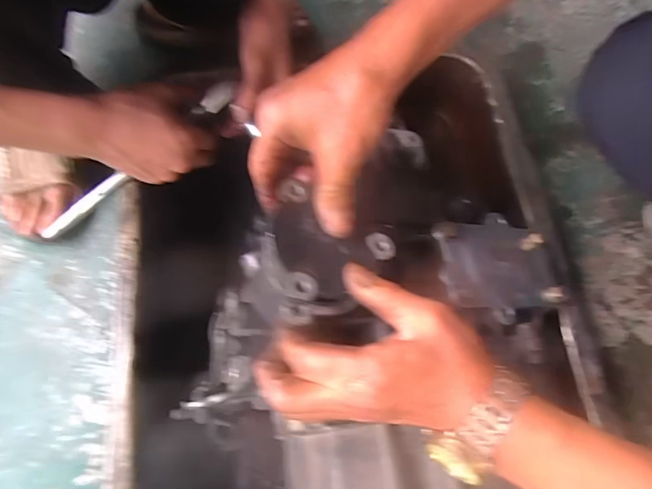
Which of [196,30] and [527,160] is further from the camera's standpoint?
[196,30]

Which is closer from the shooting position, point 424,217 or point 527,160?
point 424,217

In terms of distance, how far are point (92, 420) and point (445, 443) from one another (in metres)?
0.39

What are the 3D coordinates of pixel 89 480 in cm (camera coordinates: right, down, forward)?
(-24.3, 24.3, 45.4)

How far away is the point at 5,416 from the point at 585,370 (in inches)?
23.17

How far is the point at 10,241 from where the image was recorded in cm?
54.3

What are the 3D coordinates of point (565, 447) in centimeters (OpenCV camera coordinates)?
(12.7, 10.7, 23.4)

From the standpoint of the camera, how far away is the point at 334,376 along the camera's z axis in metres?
0.25

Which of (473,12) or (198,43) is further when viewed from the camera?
(198,43)

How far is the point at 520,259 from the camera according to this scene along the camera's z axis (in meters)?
0.39

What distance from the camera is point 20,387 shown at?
483 millimetres

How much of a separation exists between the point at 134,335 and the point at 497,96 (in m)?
0.47

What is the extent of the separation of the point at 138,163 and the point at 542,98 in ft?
1.85

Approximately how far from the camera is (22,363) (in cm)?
49.2

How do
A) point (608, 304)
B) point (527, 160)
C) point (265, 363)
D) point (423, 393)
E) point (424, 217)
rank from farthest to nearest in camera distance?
point (608, 304) → point (527, 160) → point (424, 217) → point (265, 363) → point (423, 393)

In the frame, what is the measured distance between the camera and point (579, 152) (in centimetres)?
61.3

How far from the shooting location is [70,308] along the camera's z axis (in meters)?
0.52

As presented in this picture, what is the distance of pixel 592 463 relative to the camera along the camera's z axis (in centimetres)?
22.8

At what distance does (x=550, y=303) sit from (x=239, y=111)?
33.3cm

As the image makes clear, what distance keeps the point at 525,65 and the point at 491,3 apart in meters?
0.47

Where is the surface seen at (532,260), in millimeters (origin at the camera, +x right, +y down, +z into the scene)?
(185, 15, 397)

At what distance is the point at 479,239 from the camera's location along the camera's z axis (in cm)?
38.1

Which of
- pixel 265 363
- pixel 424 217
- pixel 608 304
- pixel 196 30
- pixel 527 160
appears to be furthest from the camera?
pixel 196 30
